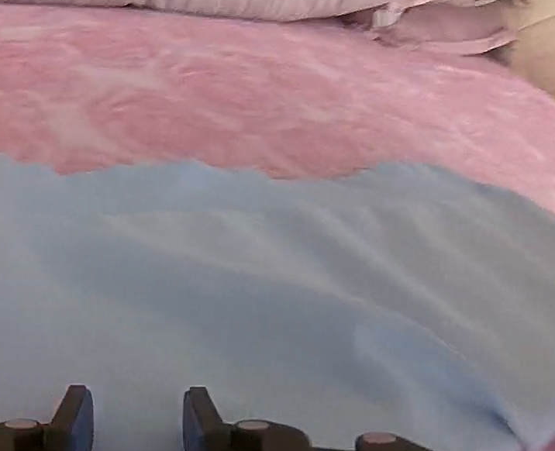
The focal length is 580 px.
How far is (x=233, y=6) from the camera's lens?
75.5cm

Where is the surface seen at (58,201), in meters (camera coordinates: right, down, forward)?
(-0.107, -0.013, 0.273)

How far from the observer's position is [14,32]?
49.8 centimetres

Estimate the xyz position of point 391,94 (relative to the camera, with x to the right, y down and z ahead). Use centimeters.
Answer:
(13.8, -15.4, 66.7)

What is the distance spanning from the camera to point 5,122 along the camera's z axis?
35.5 centimetres

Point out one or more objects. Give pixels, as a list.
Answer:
- pale blue knit garment (231, 293)

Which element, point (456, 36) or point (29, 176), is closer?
point (29, 176)

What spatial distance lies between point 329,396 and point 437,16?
1.018 m

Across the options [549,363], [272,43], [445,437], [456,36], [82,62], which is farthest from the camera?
[456,36]

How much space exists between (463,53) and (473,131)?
0.457 meters

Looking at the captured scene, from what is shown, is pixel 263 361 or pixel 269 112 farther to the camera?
pixel 269 112

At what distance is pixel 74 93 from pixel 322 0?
1.718 ft

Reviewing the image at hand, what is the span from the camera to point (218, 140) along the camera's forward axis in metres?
0.421

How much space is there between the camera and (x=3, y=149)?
32.5 centimetres

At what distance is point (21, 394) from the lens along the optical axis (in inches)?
6.78

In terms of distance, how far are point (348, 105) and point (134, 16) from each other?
0.266 metres

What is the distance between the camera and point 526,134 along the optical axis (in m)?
0.746

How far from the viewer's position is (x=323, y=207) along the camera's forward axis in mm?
340
